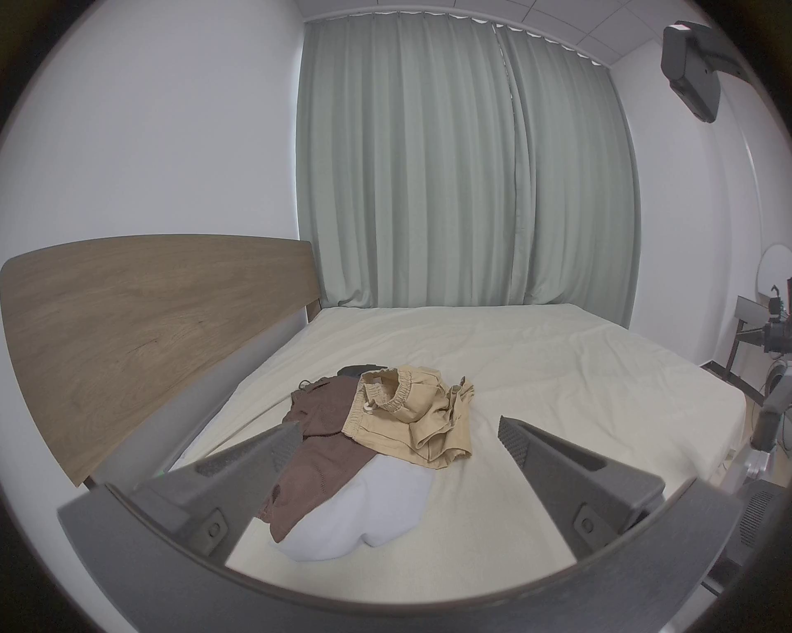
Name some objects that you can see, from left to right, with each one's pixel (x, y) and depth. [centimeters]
1. brown pants: [326, 459], 32.7 cm
2. black cloth: [354, 371], 60.9 cm

